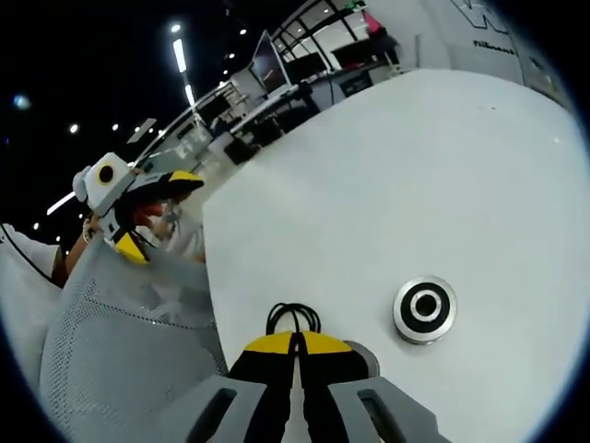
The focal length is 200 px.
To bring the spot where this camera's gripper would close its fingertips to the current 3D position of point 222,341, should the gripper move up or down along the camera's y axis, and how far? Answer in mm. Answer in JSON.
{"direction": "down", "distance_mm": 45}

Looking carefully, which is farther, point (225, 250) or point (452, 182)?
point (225, 250)

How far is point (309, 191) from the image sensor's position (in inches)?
10.09

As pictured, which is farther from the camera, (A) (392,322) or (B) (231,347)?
(B) (231,347)

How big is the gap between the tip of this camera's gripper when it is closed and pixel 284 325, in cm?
3.0

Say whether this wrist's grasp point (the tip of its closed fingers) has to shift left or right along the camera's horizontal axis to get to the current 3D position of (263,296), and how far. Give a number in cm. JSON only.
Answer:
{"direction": "left", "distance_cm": 3.7}

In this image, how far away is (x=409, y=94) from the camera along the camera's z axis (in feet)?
1.14

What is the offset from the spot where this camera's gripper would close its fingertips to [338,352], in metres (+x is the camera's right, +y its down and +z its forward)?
(0.015, -0.009, -0.050)

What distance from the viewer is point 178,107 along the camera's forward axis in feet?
11.55

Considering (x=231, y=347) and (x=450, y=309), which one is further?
(x=231, y=347)

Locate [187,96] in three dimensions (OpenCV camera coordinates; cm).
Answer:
(-275.7, -348.8, 338.1)

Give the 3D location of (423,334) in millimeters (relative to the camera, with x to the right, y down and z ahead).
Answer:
(69, 54, 80)

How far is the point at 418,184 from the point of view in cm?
16.9

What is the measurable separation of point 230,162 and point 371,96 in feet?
11.53

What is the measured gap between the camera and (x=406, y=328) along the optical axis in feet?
0.29

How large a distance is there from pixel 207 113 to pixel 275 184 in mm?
3556

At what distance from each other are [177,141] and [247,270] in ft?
18.55

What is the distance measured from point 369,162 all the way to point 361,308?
18.9 cm

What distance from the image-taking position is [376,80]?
1481 mm

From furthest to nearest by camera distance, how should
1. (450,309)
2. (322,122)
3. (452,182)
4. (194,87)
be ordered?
(194,87) > (322,122) > (452,182) > (450,309)

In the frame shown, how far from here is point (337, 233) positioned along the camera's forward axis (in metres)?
0.18

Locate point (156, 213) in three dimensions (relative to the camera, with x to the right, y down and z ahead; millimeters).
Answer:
(-212, -32, 236)

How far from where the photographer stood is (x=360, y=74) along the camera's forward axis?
4.705 ft

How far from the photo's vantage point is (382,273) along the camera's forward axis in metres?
0.14

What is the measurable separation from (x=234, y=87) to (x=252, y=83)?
47.0 centimetres

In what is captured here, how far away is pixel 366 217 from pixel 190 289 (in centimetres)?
26.7

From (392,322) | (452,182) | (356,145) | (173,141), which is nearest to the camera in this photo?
(392,322)
